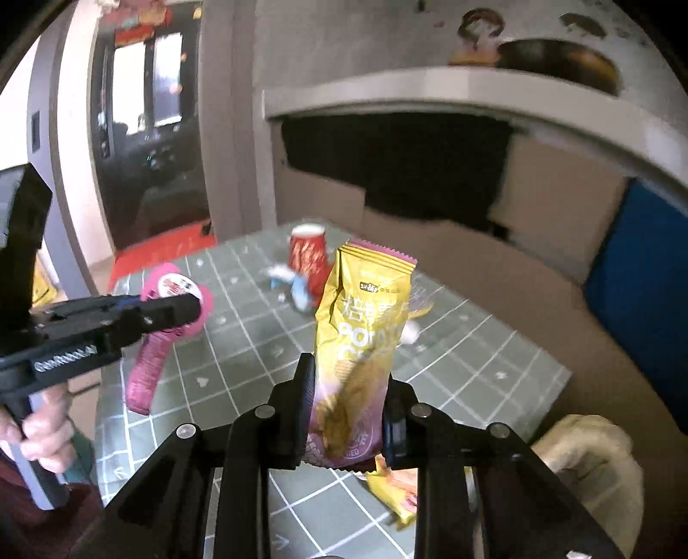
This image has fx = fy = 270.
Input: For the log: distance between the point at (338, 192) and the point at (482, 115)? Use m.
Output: 0.38
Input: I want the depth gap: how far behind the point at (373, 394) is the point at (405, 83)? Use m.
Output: 0.22
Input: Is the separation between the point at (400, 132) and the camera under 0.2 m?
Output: No
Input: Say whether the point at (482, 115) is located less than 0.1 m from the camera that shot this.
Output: No
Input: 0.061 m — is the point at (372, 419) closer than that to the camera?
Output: No
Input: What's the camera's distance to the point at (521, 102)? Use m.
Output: 0.19
